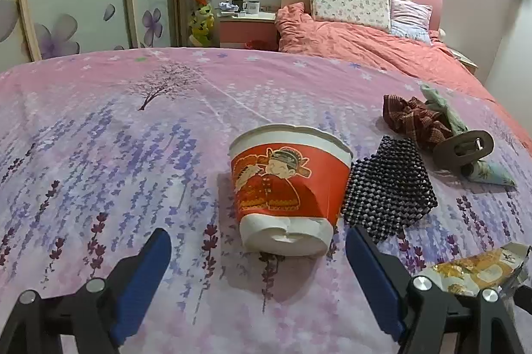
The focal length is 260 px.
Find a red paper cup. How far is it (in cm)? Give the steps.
Position in the image: (289, 192)
Opposite edges: (232, 184), (344, 196)
Size in pixels = √((344 - 232)² + (196 - 184)²) = 113 px
Real size ≈ 7.4 cm
Depth = focal length · real size / size in pixels = 260 · 7.4 / 113 = 17.0 cm
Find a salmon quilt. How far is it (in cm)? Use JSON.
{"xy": [368, 44], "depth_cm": 139.8}
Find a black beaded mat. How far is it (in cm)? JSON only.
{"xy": [390, 185], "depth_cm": 21.0}
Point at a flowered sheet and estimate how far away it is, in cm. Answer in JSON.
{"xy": [68, 151], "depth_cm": 22.2}
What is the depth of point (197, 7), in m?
1.831
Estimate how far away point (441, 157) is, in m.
0.224
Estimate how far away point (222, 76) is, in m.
0.347
